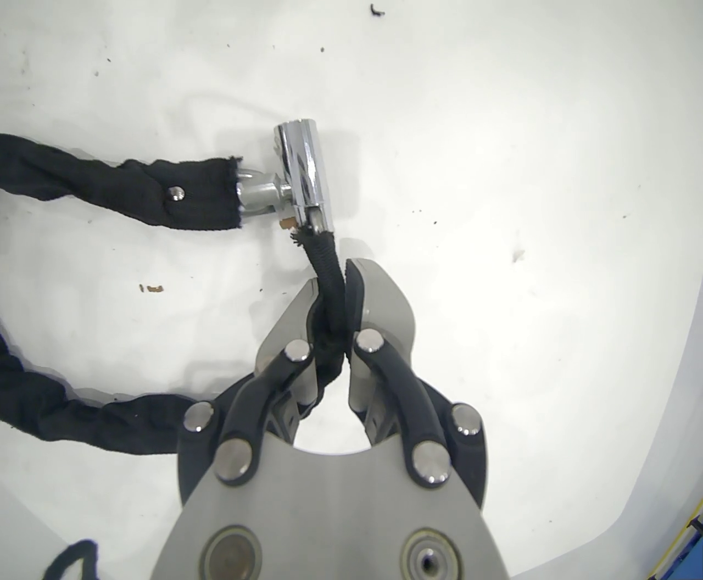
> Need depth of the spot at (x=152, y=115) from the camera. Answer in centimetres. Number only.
11.2
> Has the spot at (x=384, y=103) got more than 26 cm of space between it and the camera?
Nope
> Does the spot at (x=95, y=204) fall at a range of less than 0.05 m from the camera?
Nope
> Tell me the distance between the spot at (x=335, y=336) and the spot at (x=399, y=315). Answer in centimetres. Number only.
3.7
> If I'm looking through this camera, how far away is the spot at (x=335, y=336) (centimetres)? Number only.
11.7
